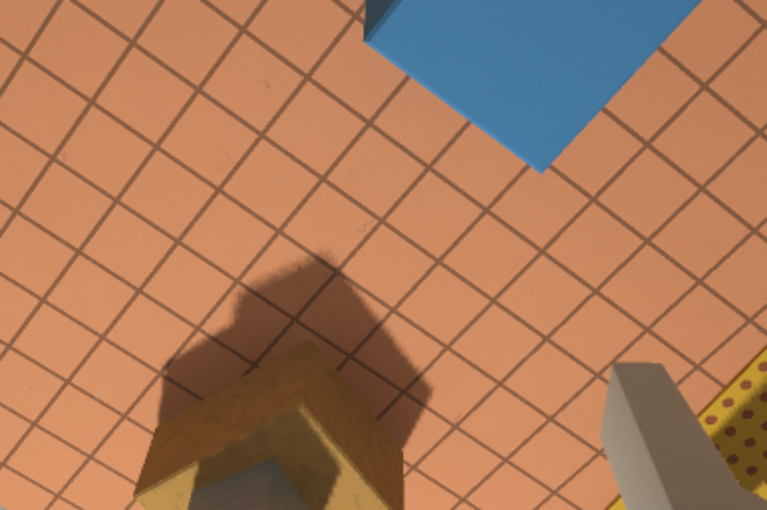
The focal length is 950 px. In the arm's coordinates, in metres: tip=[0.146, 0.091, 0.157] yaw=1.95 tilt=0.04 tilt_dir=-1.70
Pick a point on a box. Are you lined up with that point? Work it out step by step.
Box: pixel (301, 439)
Going straight down, the gripper lands at: (322, 85)
Error right in the picture: about -0.003 m
Error up in the picture: about -0.094 m
Picture right, in the arm's axes = (cos(yaw), sin(yaw)) = (cos(1.95), sin(1.95)) = (-0.370, 0.929)
Picture up, in the arm's axes = (-sin(yaw), cos(yaw)) = (-0.929, -0.370)
Move = error right * picture right + error up * picture up = -0.003 * (-0.370, 0.929) + (-0.094) * (-0.929, -0.370) = (0.088, 0.032) m
New position = tip + move = (0.146, 0.091) + (0.088, 0.032) = (0.234, 0.123) m
Distance to move = sqrt(0.088^2 + 0.032^2) = 0.094 m
Lined up (within 0.02 m)? 0.094 >= 0.02, so no
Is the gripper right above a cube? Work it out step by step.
Cube: pixel (523, 2)
Going straight down, the gripper lands at: (322, 85)
Error right in the picture: about 0.045 m
Error up in the picture: about 0.036 m
Picture right, in the arm's axes = (cos(yaw), sin(yaw)) = (cos(1.95), sin(1.95)) = (-0.370, 0.929)
Picture up, in the arm's axes = (-sin(yaw), cos(yaw)) = (-0.929, -0.370)
Move = error right * picture right + error up * picture up = 0.045 * (-0.370, 0.929) + 0.036 * (-0.929, -0.370) = (-0.050, 0.028) m
New position = tip + move = (0.146, 0.091) + (-0.050, 0.028) = (0.096, 0.119) m
Distance to move = sqrt((-0.050)^2 + 0.028^2) = 0.057 m
Lined up (within 0.02 m)? 0.057 >= 0.02, so no
